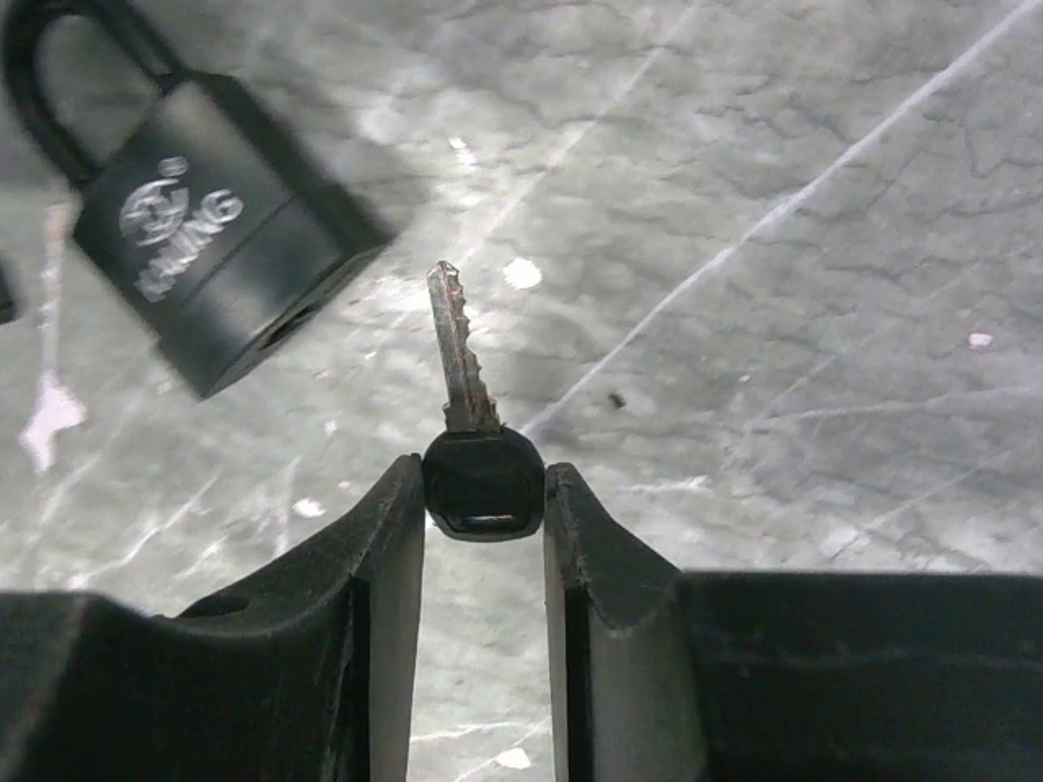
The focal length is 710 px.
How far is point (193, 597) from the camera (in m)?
0.227
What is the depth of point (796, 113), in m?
0.138
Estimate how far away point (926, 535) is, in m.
0.168
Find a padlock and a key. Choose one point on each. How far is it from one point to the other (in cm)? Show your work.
Padlock: pixel (225, 235), depth ≈ 14.3 cm
Key: pixel (479, 465), depth ≈ 14.4 cm
Gap in the image plane ≈ 6.9 cm
Depth gap = 14.4 - 14.3 = 0.1 cm
Total distance = √(gap in the image plane² + depth gap²) = √(6.9² + 0.1²) = 6.9 cm
